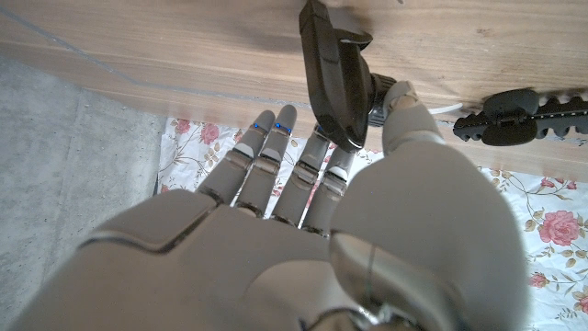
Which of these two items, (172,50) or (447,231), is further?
(172,50)

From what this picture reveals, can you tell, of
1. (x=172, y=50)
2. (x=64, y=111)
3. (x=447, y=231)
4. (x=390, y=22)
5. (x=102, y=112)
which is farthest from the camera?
(x=102, y=112)

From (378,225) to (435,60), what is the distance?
0.175m

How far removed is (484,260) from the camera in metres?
0.043

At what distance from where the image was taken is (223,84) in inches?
11.50

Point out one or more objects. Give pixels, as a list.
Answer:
- pump cap (333,74)

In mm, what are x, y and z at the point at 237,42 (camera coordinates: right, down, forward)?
(-56, -111, 189)

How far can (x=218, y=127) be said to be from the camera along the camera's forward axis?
2.032 feet

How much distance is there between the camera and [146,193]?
687mm

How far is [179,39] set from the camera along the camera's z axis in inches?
7.96

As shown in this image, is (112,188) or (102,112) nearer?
(102,112)

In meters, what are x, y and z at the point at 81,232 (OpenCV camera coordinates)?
(-0.548, 0.139, 0.518)

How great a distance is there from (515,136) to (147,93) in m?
0.560

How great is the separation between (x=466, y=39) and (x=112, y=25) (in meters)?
0.305

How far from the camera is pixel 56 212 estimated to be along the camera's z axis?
0.462 metres

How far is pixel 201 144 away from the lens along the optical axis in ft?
2.062

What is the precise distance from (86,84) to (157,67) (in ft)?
0.939

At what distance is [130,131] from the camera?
23.53 inches
